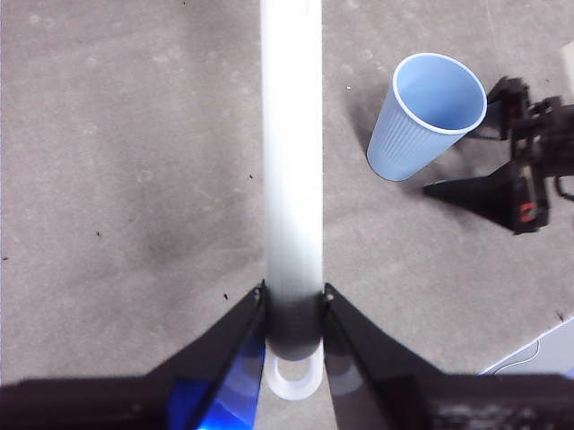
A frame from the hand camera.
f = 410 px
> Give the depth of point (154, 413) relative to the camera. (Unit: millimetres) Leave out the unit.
52
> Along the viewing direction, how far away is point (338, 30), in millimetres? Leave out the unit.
511
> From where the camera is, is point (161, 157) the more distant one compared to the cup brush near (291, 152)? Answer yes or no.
Yes
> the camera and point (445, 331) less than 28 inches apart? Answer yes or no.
Yes
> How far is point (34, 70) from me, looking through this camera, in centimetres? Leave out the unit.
41.7
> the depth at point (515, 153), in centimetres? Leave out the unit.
35.1
